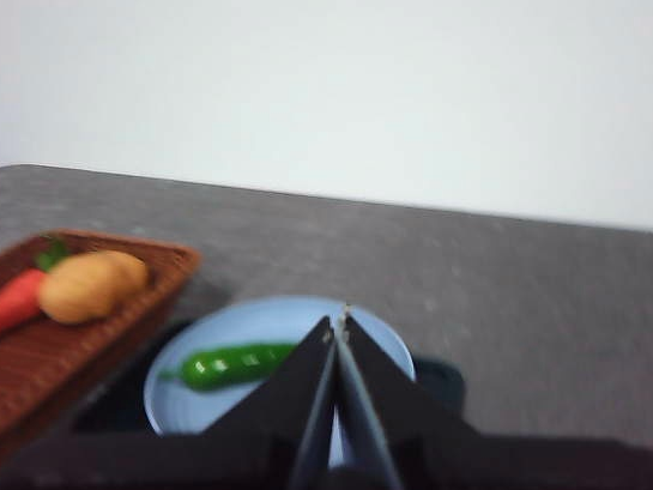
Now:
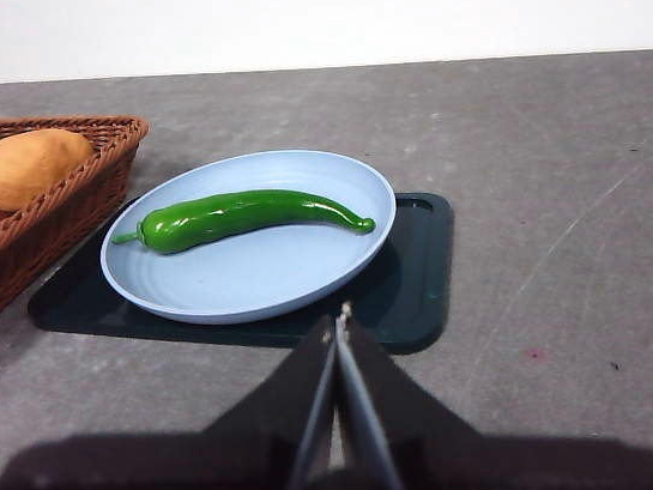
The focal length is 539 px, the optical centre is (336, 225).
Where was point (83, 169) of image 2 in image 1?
[140, 302]
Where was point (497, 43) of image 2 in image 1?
[520, 204]
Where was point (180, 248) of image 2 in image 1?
[213, 387]
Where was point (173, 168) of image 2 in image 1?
[212, 290]
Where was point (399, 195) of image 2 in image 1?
[417, 358]
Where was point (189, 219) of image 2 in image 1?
[226, 365]
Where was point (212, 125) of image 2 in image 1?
[252, 248]
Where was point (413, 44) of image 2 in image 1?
[443, 193]
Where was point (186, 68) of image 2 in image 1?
[233, 182]
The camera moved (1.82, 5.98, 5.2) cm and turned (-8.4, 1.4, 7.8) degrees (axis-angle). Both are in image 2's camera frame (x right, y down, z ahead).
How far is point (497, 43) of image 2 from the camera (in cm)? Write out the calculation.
Match in image 1: (520, 204)
Lens distortion: small
Without the rotation = (520, 204) rotated by (8.4, -1.4, -7.8) degrees = (499, 100)
Parallax in y = 100 - 43 = 57 px
Pixels from centre = 100 - 225 = -125 px
Depth = (focal length * move down - pixels from centre * move ahead) / parallax = (539 * 5.98 - (-125) * 5.2) / 57 = (3223.22 - (-650)) / 57 = 3873.22 / 57 = 68.0 cm
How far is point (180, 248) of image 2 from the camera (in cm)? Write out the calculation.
Match in image 1: (213, 387)
Lens distortion: small
Without the rotation = (213, 387) rotated by (8.4, -1.4, -7.8) degrees = (221, 320)
Parallax in y = 320 - 248 = 72 px
Pixels from centre = 320 - 225 = 95 px
Depth = (focal length * move down - pixels from centre * move ahead) / parallax = (539 * 5.98 - 95 * 5.2) / 72 = (3223.22 - 494) / 72 = 2729.22 / 72 = 37.9 cm
